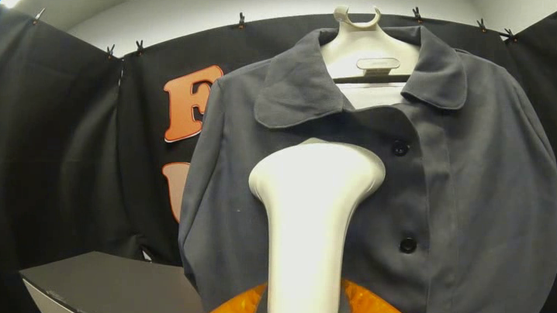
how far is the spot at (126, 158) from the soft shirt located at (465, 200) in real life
1342 millimetres
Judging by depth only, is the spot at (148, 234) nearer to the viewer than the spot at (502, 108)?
no
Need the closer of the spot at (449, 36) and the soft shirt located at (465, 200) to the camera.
the soft shirt located at (465, 200)
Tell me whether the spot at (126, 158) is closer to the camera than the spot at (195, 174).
no
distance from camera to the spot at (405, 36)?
282 millimetres
